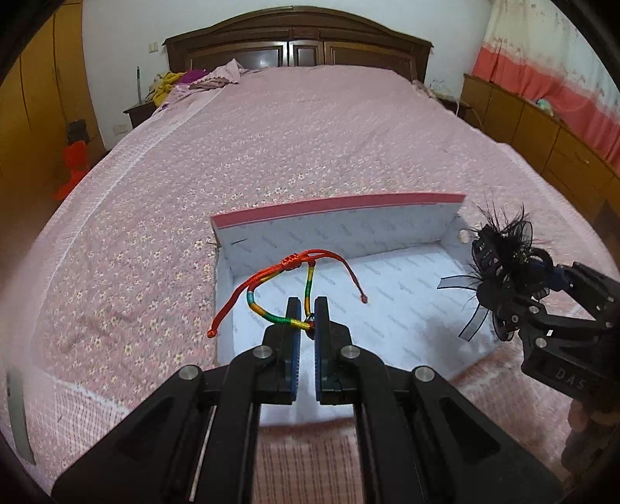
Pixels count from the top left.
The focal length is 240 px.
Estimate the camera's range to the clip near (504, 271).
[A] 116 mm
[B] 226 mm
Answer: A
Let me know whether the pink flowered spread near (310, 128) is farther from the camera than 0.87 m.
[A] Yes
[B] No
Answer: B
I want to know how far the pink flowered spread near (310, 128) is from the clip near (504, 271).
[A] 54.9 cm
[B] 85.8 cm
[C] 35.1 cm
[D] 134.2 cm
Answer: A
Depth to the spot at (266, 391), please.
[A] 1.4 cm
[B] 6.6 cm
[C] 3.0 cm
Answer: B
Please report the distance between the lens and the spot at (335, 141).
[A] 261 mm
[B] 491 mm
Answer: B
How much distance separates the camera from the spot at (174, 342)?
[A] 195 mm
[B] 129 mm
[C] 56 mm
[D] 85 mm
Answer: A
